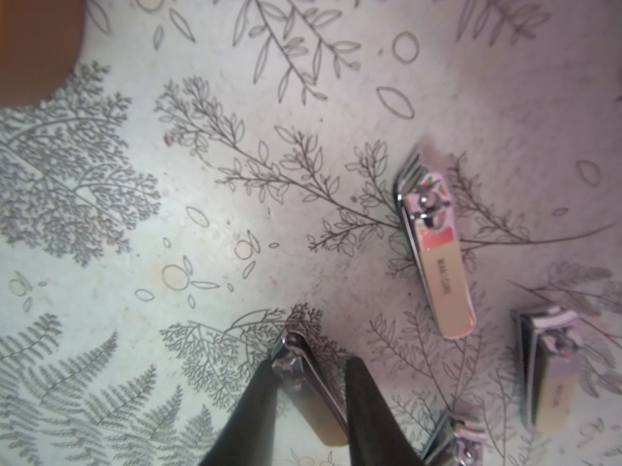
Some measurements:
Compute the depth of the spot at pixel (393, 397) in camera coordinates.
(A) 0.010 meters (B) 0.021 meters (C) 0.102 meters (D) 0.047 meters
(C)
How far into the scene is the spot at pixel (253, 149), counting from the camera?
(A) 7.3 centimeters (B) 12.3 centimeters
(A)
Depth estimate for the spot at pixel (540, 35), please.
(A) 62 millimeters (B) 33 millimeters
(A)
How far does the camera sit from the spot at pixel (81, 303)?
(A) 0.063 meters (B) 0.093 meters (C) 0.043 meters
(B)
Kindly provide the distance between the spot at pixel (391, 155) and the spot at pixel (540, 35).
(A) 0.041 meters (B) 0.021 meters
(A)
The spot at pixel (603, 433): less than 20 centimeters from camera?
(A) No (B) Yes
(B)
